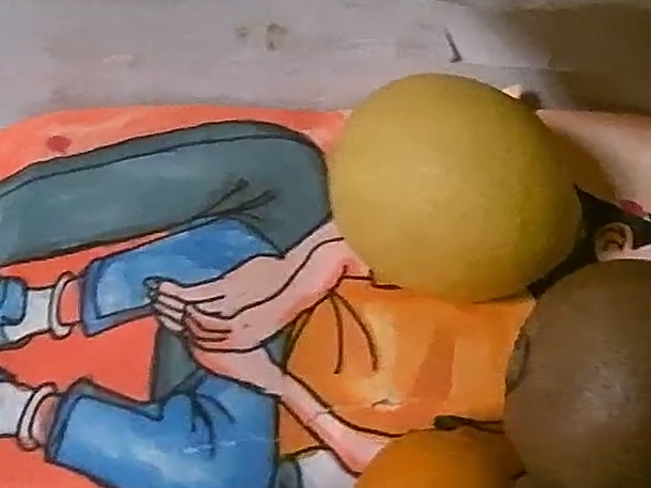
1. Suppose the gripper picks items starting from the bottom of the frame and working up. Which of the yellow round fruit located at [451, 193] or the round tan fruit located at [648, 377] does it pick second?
the yellow round fruit
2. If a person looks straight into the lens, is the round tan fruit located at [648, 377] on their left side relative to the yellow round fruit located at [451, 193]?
yes
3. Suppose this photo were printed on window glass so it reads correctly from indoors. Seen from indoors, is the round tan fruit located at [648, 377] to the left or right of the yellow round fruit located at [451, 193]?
right
